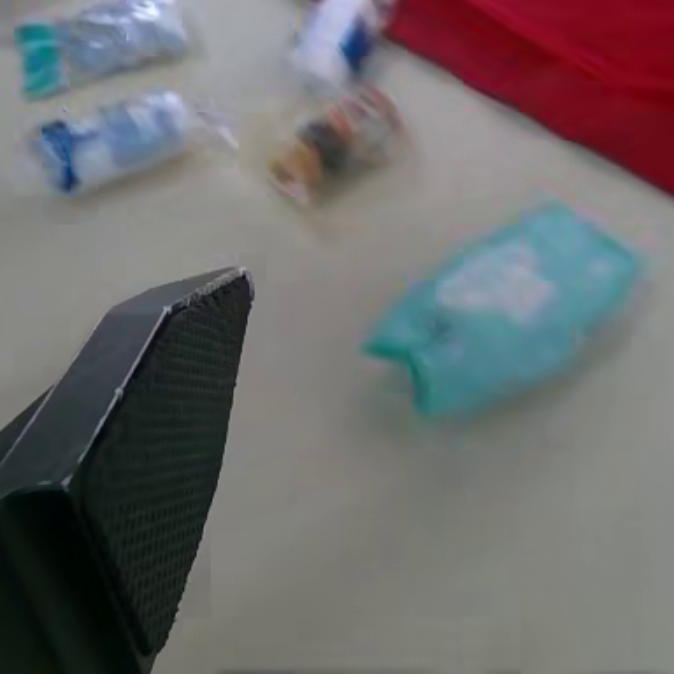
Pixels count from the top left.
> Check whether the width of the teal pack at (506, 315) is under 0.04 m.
Nope
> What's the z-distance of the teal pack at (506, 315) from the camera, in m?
~0.224 m
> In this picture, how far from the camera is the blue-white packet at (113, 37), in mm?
~395 mm
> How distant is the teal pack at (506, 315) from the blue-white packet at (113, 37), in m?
~0.300 m
